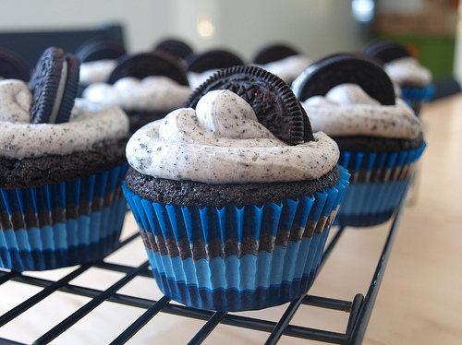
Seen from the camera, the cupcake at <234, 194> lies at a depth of 218 millimetres.
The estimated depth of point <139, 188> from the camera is 232 millimetres.
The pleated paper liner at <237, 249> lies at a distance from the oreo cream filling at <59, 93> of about 86 millimetres.
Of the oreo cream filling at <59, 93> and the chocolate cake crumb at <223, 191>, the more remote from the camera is the oreo cream filling.
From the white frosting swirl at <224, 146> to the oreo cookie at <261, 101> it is 21 millimetres.
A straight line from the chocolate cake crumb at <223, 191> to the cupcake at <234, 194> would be 3 millimetres long.
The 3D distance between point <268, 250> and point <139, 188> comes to 46 millimetres.
